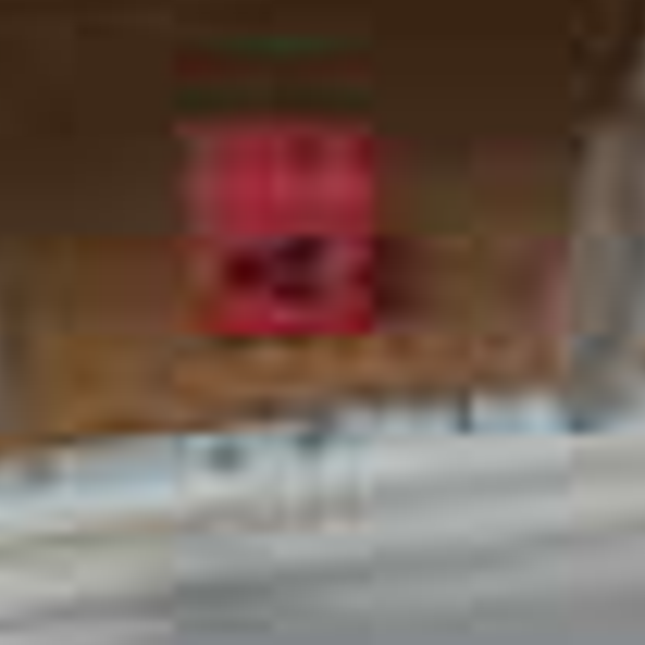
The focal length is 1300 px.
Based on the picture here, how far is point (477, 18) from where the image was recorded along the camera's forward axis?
45.1 centimetres

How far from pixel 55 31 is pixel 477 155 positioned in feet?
0.50

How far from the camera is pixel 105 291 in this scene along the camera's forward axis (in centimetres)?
29.2

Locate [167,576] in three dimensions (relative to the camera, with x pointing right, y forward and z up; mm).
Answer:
(-28, 233, -46)

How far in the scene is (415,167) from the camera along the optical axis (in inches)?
13.84

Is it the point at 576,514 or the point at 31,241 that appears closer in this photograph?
the point at 576,514

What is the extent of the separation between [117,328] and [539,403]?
9.1 centimetres

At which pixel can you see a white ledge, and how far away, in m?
(303, 539), 0.242 m

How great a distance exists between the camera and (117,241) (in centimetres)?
31.2

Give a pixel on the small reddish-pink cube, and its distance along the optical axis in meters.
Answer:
(279,229), 0.261 meters

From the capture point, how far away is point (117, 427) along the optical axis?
0.820ft

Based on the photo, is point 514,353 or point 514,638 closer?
point 514,638

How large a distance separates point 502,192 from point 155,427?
0.13 metres

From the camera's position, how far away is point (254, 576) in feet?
0.77

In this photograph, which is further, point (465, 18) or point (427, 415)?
point (465, 18)

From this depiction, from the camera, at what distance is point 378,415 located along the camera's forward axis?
0.26 metres

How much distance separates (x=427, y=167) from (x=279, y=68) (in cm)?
7.9

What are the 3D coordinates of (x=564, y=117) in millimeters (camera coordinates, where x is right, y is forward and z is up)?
(70, 381, 59)

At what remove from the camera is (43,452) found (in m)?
0.25
